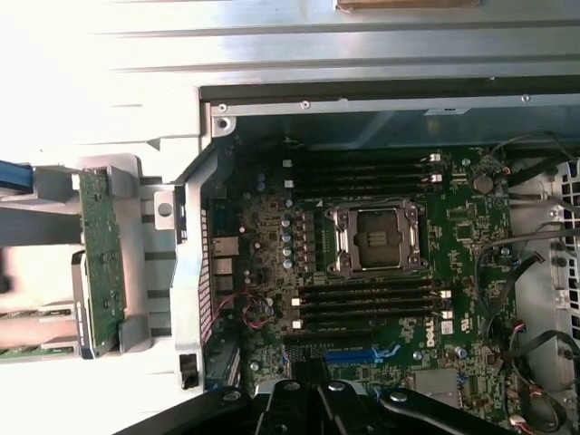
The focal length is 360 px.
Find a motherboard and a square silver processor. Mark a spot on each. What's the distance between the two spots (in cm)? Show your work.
Motherboard: at (345, 251), depth ≈ 35.7 cm
Square silver processor: at (377, 233), depth ≈ 36.2 cm
Offset in the image plane ≈ 3.7 cm
Depth offset = 36.2 - 35.7 = 0.5 cm
Total distance = sqrt(offset in the image plane^2 + depth offset^2) = sqrt(3.7^2 + 0.5^2) = 3.7 cm
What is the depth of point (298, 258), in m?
0.360
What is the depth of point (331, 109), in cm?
21.7
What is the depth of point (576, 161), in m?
0.363
